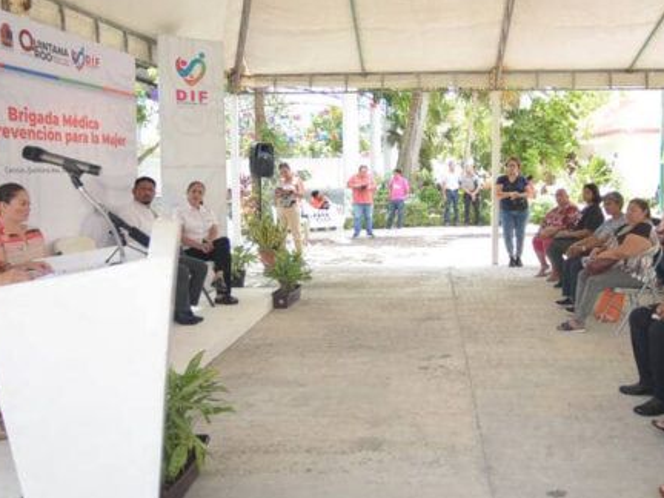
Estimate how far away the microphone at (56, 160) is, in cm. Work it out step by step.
Edge pixels: (21, 150), (101, 173)
Physical size parallel to the image plane ≈ 37.5 cm
Size in pixels = √((101 − 21)² + (173 − 150)²) = 83 px
Focal length ≈ 820 px
Distance = focal length × physical size ÷ size in pixels = 820 × 37.5 ÷ 83 = 370.5 cm
